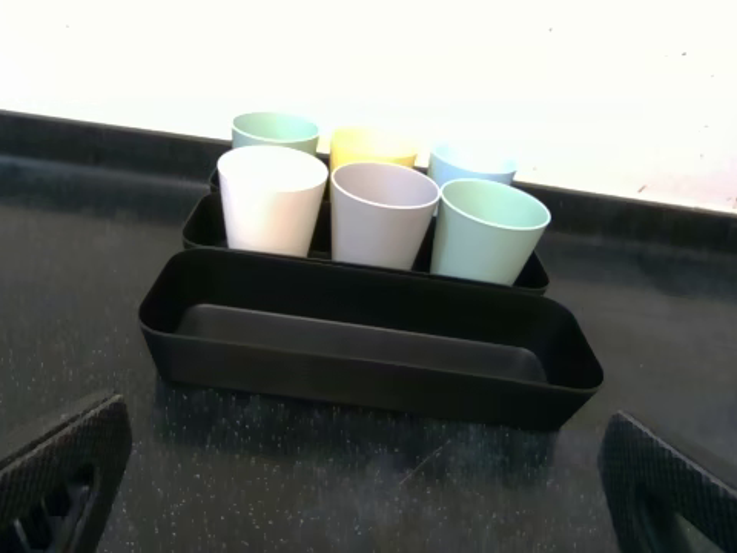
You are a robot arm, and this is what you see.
**Question:** Which is the more compact object in reality, the black tray @ 277,324 or the green cup @ 501,229?
1) the green cup
2) the black tray
**Answer:** 1) the green cup

**Question:** In the image, is the black tray @ 277,324 down or up with respect to the white cup @ 274,166?
1) up
2) down
**Answer:** 2) down

**Question:** If we moved the green cup @ 501,229 instead of the camera, which way sideways would it need to go to be horizontally centred in the photo?
1) right
2) left
**Answer:** 2) left

**Question:** Does the green cup @ 501,229 need to move down or up in the image so that it reaches the black tray @ 277,324?
1) down
2) up
**Answer:** 1) down

**Question:** Which side of the image would the green cup @ 501,229 move toward on its way to the black tray @ 277,324, the left or the right?
1) right
2) left
**Answer:** 2) left

**Question:** Which horizontal direction does the green cup @ 501,229 take toward the white cup @ 274,166 in this image, right or left?
1) right
2) left
**Answer:** 2) left

